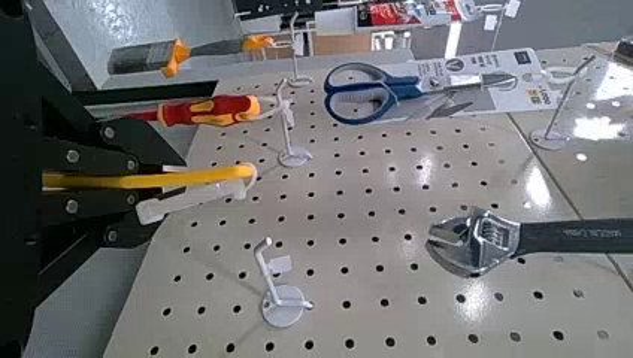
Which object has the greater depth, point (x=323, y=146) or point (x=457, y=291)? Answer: point (x=323, y=146)
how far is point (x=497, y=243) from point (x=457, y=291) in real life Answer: 90 mm
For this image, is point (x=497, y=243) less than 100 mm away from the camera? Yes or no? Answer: no
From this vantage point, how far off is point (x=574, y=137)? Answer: 355 mm
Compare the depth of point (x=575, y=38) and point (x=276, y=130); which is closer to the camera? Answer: point (x=276, y=130)
